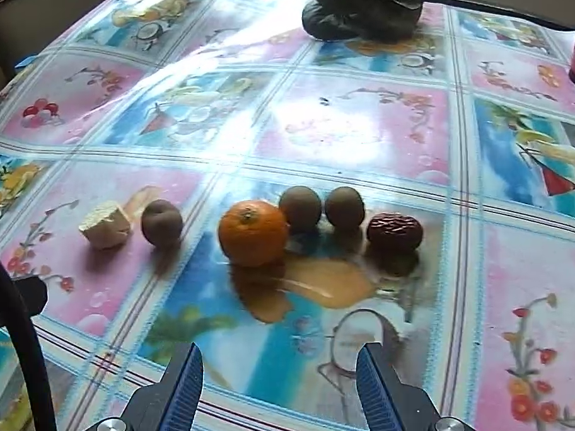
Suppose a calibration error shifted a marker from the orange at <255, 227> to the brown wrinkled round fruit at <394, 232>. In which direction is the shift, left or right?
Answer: right
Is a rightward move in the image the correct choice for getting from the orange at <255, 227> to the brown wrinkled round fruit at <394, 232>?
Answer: yes
